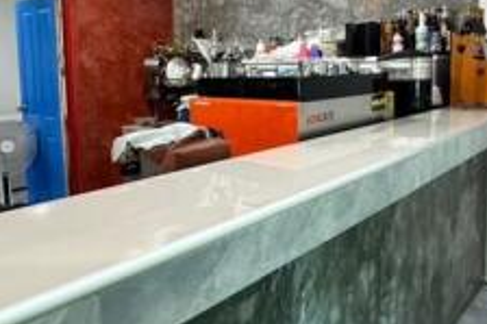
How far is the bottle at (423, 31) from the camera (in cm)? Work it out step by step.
Edges: (422, 11), (422, 52)
True span ≈ 23.3 cm
Span in the image = 52 - 11 = 41 px
Focal length ≈ 460 px
Distance = focal length · true span / span in the image = 460 · 23.3 / 41 = 261.4 cm
